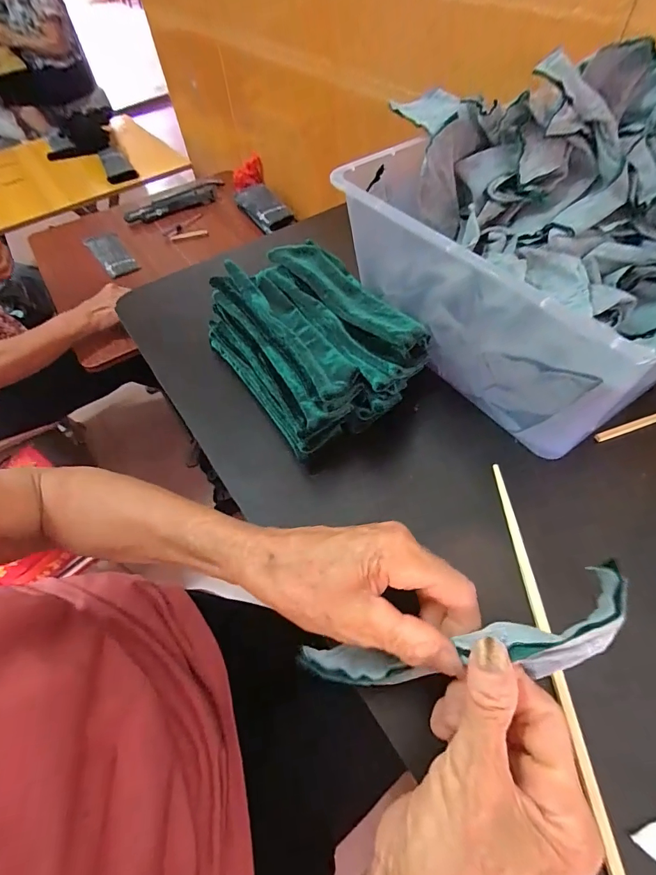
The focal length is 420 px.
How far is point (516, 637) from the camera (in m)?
0.198
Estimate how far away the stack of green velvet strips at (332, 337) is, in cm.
37.8
